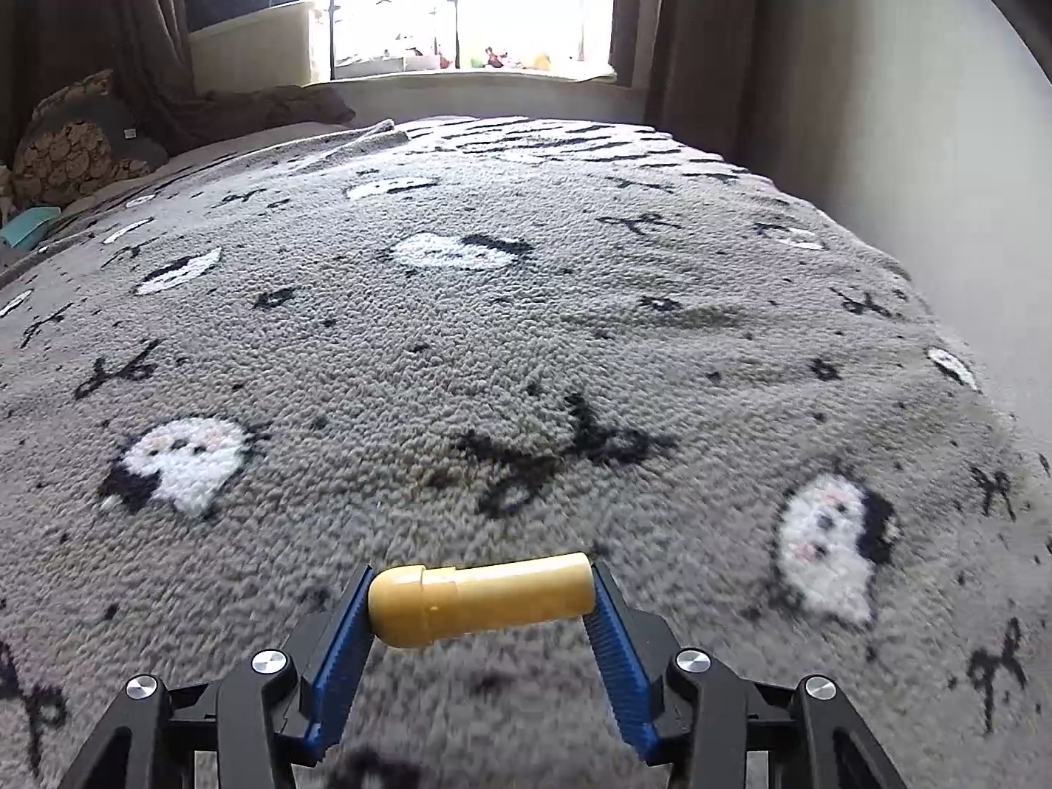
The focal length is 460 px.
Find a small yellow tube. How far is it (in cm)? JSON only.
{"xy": [483, 598], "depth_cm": 10.2}
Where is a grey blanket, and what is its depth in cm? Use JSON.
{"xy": [483, 354], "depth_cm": 22.6}
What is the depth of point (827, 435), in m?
0.20
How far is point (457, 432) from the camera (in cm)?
19.3
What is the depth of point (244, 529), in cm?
16.2
